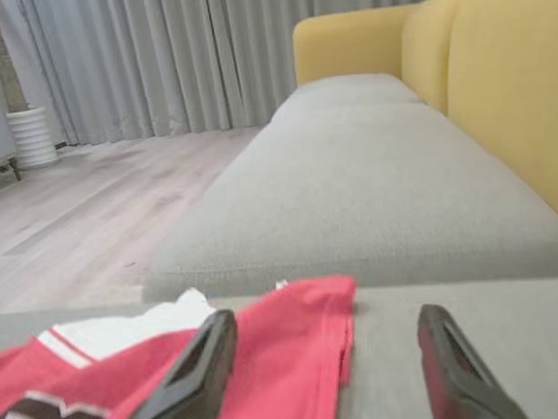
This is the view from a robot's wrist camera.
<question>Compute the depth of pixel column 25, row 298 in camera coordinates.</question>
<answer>1.33 meters.</answer>
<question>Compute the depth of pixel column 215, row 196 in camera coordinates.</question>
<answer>0.75 meters.</answer>
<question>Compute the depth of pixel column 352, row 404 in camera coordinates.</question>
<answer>0.23 meters.</answer>
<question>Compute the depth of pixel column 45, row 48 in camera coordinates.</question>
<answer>3.69 meters.</answer>
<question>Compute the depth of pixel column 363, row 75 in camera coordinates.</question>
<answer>2.46 meters.</answer>
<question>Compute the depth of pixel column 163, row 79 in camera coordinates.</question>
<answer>3.66 meters.</answer>
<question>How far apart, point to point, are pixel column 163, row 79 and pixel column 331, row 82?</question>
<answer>1.81 meters.</answer>
